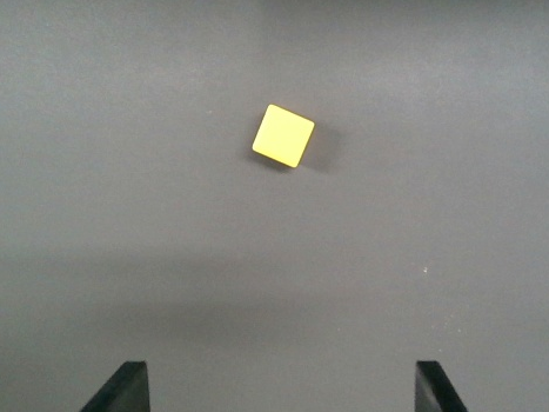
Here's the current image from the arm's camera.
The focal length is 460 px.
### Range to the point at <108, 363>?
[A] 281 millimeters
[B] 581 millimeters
B

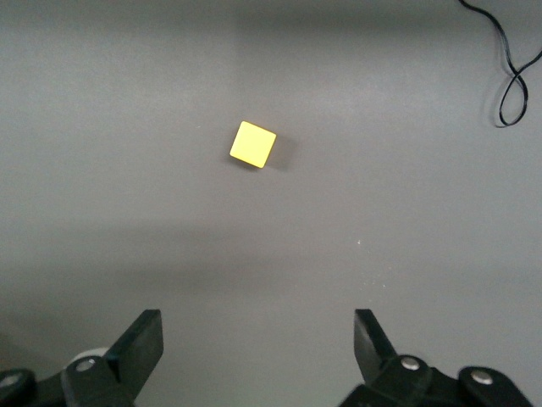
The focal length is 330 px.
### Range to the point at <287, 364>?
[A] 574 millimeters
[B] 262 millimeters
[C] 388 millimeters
A

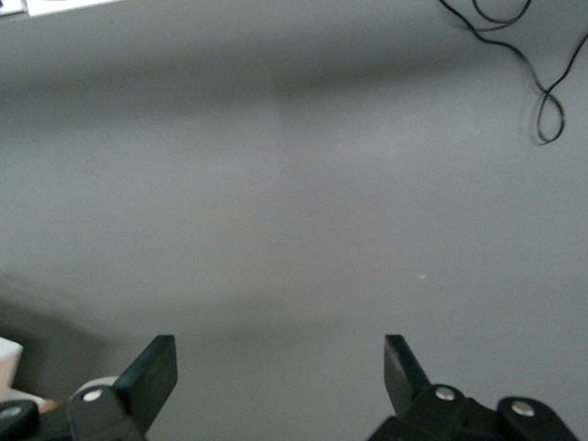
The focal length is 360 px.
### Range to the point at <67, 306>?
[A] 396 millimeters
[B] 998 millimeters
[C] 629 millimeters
C

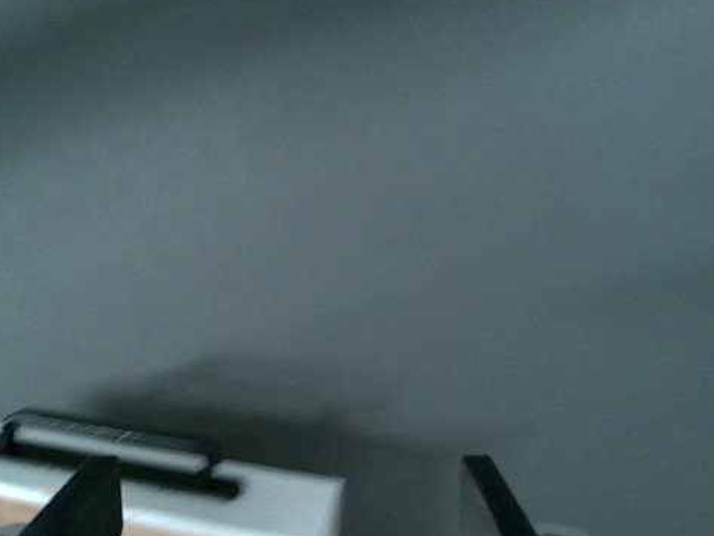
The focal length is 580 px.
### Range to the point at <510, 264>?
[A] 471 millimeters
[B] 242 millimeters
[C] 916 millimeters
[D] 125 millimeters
A

